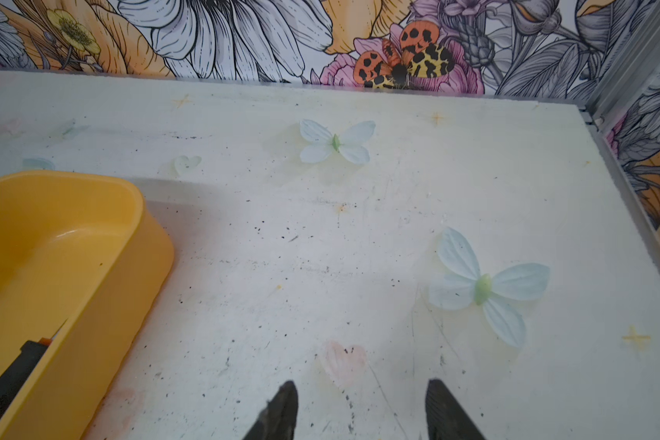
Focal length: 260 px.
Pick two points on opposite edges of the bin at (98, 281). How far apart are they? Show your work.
Physical size ≈ 18.9 cm
Edges: (85, 174), (85, 432)
Size in the image = 432 - 174 = 258 px
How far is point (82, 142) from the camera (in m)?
0.37
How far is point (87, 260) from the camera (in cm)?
25.4
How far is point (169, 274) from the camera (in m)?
0.25
